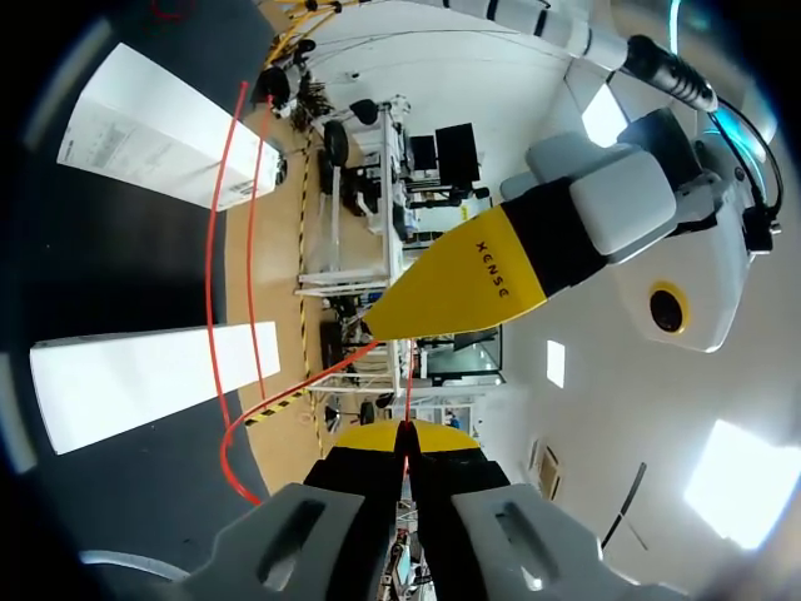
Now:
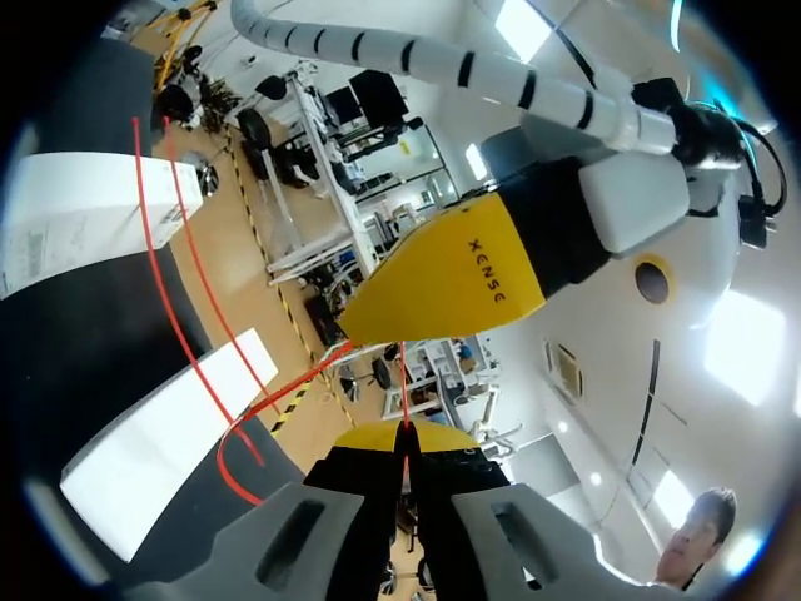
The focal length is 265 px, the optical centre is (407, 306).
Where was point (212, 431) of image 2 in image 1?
[198, 392]
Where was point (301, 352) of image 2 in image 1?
[300, 366]
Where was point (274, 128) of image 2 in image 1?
[353, 149]
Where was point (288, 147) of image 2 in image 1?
[359, 172]
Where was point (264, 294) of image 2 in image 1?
[287, 300]
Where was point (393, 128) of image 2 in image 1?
[460, 190]
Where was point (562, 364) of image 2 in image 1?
[543, 466]
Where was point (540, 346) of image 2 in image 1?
[528, 446]
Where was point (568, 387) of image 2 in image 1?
[542, 489]
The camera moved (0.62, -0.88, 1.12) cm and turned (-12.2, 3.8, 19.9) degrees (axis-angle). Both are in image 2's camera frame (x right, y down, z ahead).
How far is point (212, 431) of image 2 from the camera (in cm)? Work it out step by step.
In image 1: (198, 392)
Lens distortion: too large to triangulate
Depth ≈ 15.5 cm
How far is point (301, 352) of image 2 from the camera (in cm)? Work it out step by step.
In image 1: (300, 366)
Lens distortion: too large to triangulate
Depth ≈ 183.1 cm
